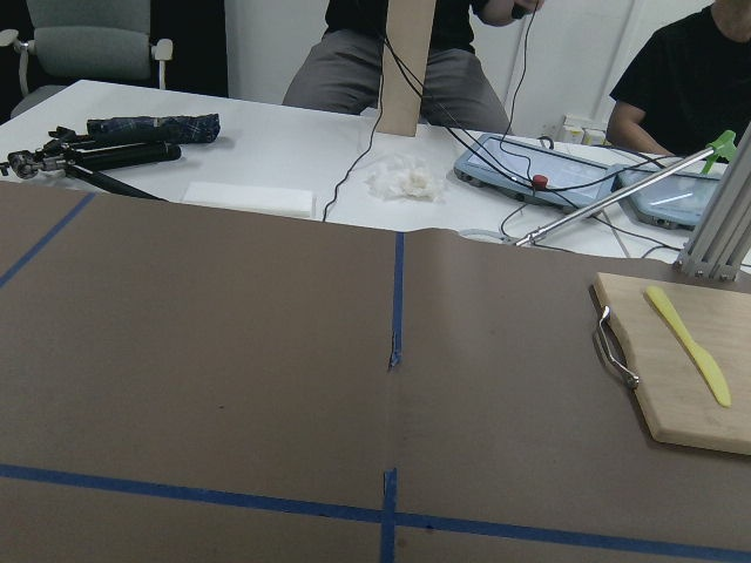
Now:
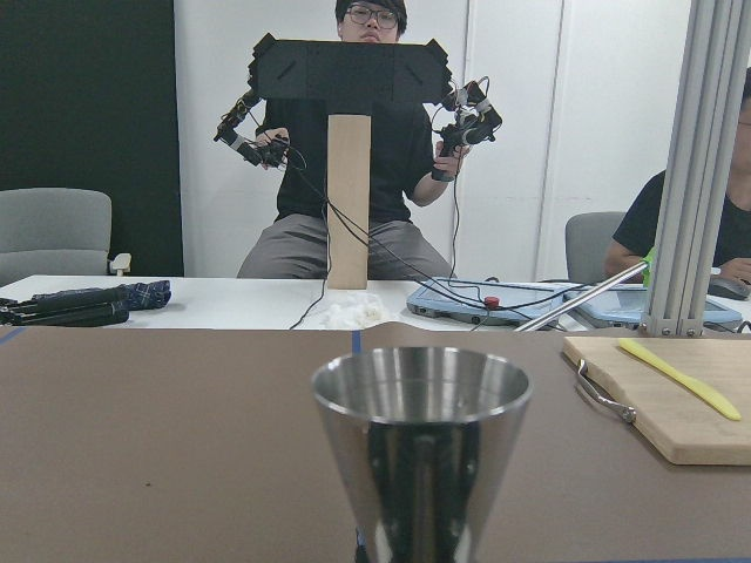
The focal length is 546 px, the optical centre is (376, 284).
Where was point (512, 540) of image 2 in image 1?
[504, 501]
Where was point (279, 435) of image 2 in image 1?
[327, 364]
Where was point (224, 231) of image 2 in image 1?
[270, 20]
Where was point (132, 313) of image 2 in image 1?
[183, 148]
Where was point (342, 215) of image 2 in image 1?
[397, 57]
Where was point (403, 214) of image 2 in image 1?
[465, 38]
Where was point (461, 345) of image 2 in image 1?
[498, 268]
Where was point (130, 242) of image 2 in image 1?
[171, 22]
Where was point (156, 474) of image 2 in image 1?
[228, 396]
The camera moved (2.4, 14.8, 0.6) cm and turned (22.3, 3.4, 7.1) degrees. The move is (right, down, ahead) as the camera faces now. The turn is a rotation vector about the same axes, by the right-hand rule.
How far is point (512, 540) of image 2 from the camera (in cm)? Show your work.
In image 1: (504, 501)
Lens distortion: small
With the camera's turn undone = (504, 501) rotated by (-22.3, -3.4, -7.1) degrees = (548, 780)
Disparity in y = 780 - 540 = 240 px
Pixels from centre = 780 - 284 = 496 px
Depth = (focal length * move down - pixels from centre * move ahead) / disparity = (546 * 14.8 - 496 * 0.6) / 240 = (8080.8 - 297.6) / 240 = 7783.2 / 240 = 32.4 cm
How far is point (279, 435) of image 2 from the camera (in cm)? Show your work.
In image 1: (327, 364)
Lens distortion: small
With the camera's turn undone = (327, 364) rotated by (-22.3, -3.4, -7.1) degrees = (310, 617)
Disparity in y = 617 - 435 = 182 px
Pixels from centre = 617 - 284 = 333 px
Depth = (focal length * move down - pixels from centre * move ahead) / disparity = (546 * 14.8 - 333 * 0.6) / 182 = (8080.8 - 199.8) / 182 = 7881 / 182 = 43.3 cm
